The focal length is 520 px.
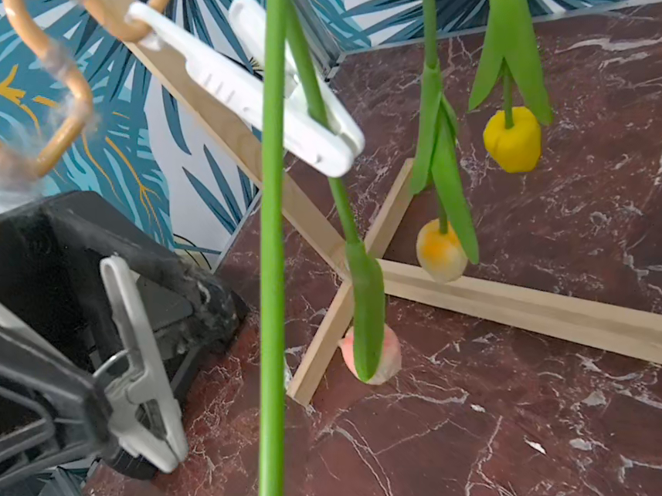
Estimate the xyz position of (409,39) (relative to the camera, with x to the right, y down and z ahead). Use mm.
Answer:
(103, -273, 802)

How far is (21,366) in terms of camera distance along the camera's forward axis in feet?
0.369

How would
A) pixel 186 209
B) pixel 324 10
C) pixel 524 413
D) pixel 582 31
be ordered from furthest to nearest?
pixel 324 10 > pixel 186 209 > pixel 582 31 > pixel 524 413

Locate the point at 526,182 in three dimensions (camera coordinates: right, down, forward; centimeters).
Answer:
(17.6, -5.4, 52.2)

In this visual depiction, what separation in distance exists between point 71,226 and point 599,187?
0.439 meters

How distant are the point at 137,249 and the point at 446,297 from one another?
33.9 cm

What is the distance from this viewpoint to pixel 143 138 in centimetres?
71.0

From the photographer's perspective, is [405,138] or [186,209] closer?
[405,138]

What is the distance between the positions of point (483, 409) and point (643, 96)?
0.959ft

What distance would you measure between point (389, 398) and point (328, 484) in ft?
0.296

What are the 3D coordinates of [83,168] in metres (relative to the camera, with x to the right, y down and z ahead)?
(-0.326, -0.097, 0.655)

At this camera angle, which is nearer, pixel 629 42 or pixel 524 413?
pixel 524 413

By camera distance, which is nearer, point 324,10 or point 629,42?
point 629,42

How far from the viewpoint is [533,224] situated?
492 mm

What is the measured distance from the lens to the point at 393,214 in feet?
1.877

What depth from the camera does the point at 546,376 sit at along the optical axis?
410 mm

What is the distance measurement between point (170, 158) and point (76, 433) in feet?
2.184

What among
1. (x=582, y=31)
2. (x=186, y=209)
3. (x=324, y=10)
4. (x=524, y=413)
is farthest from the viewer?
(x=324, y=10)

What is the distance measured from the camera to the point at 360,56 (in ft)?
2.661

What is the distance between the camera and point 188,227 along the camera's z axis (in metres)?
0.774

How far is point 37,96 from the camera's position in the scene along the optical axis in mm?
602

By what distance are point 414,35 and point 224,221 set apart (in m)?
0.368

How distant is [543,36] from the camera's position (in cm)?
61.9
